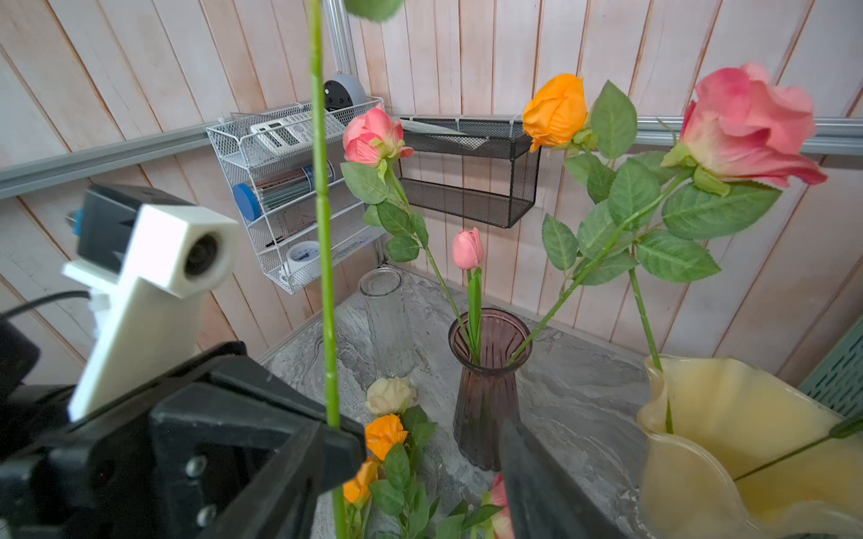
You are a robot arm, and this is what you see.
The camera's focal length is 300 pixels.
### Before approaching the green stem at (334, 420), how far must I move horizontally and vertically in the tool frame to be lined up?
3.7 cm left, 3.1 cm down.

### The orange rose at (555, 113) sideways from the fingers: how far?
13.1 cm right.

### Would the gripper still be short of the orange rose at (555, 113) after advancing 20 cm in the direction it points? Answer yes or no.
Yes.

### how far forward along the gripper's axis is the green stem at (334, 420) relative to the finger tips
3.0 cm.

